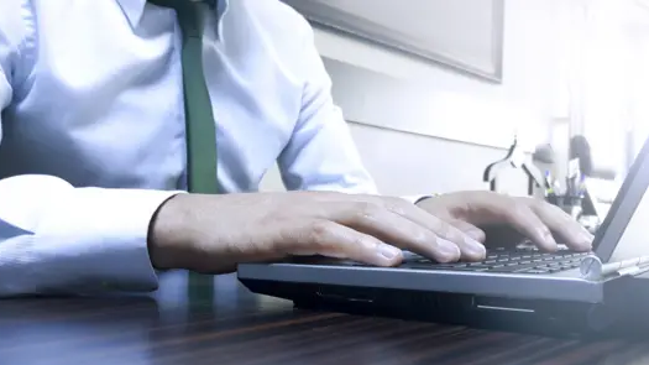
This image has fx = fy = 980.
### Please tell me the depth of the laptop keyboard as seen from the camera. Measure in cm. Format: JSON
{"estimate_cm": 61.8}

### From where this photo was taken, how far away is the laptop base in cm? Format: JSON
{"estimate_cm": 52.2}

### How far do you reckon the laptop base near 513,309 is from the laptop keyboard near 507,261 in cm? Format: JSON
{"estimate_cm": 9.9}

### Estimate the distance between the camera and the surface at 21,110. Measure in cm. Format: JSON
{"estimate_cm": 92.6}

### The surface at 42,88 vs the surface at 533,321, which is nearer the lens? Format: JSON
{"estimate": "surface at 533,321"}

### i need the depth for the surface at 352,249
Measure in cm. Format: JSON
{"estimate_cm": 62.1}

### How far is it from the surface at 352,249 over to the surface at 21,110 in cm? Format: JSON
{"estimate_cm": 46.2}

